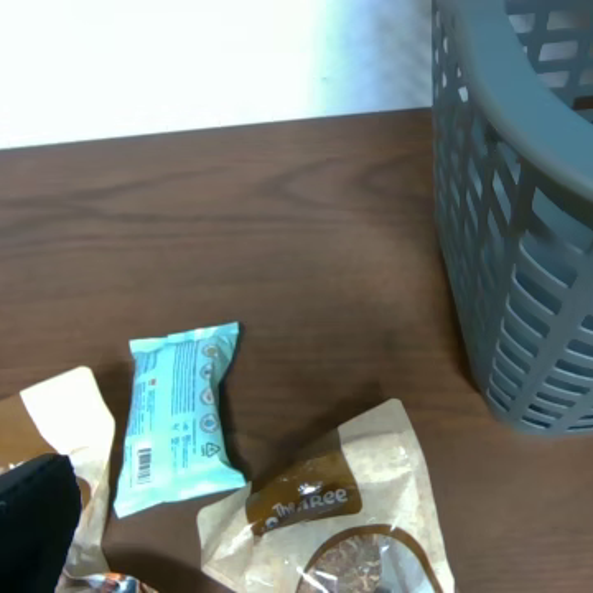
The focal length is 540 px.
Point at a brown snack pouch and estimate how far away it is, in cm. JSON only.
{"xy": [328, 527], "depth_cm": 30.5}
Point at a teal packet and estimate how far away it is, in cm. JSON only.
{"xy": [178, 468], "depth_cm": 34.4}
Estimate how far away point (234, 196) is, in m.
0.52
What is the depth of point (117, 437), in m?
0.39
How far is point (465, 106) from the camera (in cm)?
25.8
